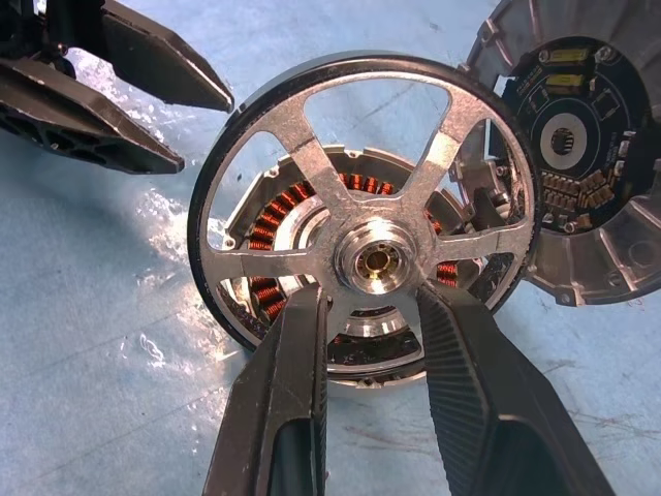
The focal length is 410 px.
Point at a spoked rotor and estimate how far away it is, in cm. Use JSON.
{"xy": [364, 224], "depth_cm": 9.4}
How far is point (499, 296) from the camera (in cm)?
11.1
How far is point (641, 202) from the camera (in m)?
0.089
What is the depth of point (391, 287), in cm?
9.9
